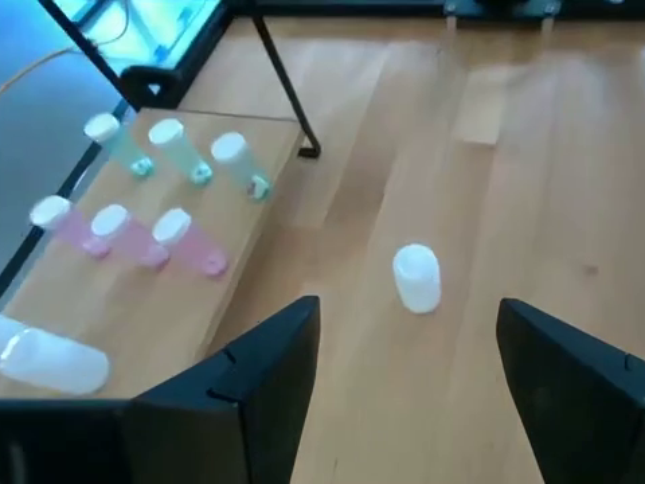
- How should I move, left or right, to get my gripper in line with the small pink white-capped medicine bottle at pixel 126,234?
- Left
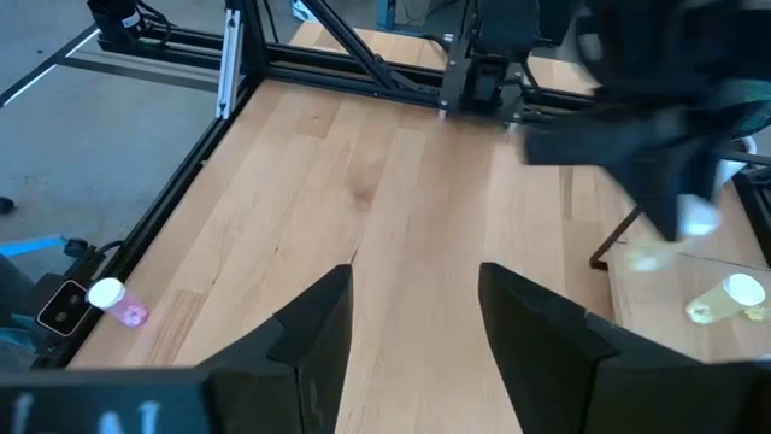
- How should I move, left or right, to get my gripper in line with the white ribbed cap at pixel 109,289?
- Left
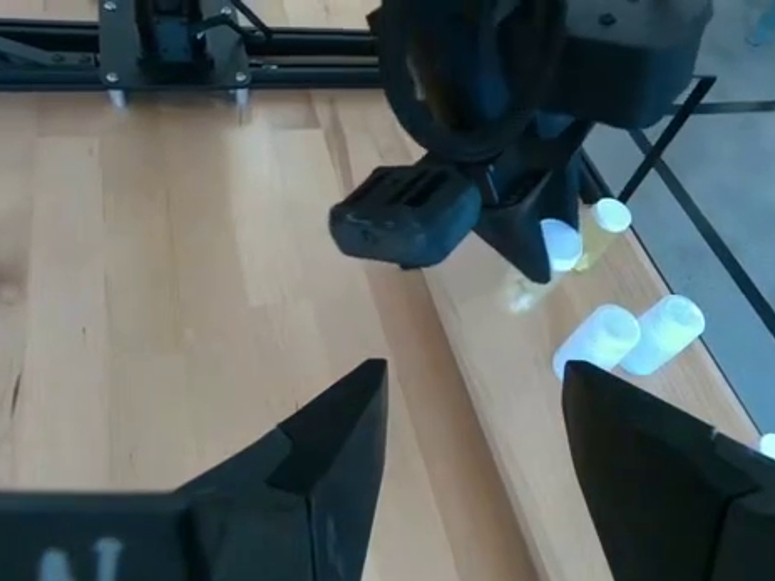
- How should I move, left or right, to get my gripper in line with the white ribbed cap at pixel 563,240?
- Right
